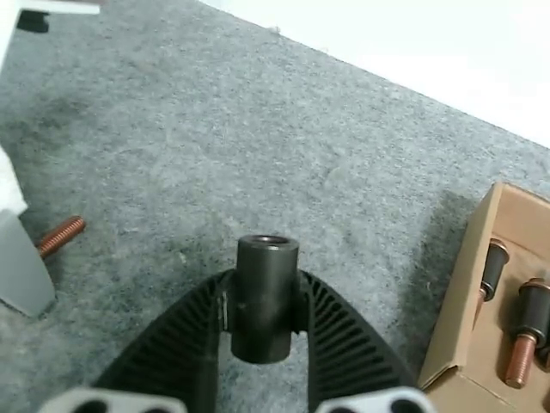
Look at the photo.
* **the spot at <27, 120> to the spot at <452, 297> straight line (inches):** 12
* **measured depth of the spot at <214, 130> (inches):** 12
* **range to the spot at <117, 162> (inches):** 10
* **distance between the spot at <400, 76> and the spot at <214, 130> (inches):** 9
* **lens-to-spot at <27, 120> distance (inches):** 11
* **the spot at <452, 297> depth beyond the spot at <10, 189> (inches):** 3
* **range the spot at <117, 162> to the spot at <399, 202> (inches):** 8
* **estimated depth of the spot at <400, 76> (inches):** 16
